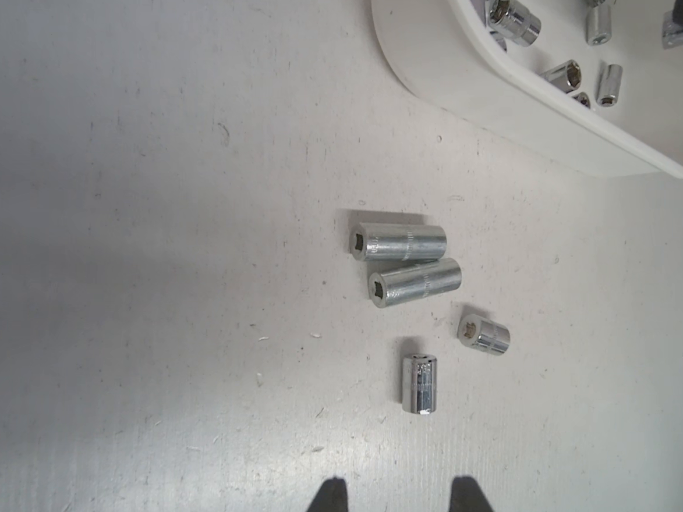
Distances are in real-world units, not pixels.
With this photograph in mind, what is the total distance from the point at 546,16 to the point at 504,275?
0.584 ft

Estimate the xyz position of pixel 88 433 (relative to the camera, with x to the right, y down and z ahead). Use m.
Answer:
(-0.086, 0.057, 0.141)

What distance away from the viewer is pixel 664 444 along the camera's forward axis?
340 millimetres

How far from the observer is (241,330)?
0.542 feet

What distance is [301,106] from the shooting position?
17.8cm

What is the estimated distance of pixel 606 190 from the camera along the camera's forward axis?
0.988 feet

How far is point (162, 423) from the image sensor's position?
0.497 feet

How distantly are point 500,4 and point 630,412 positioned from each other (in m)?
0.316

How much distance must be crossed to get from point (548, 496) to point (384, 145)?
0.819 ft

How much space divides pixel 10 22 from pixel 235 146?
7.4 centimetres

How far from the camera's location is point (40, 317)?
5.34 inches

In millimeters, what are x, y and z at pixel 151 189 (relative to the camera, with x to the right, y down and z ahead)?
(-69, -23, 150)

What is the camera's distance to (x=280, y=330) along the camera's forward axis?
173 mm

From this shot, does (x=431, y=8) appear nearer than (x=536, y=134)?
Yes

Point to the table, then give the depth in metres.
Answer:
(92, 254), 0.142 metres

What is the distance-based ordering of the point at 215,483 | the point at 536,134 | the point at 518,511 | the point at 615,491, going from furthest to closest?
the point at 615,491
the point at 518,511
the point at 536,134
the point at 215,483

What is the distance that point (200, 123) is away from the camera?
0.158 m

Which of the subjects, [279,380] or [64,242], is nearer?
[64,242]
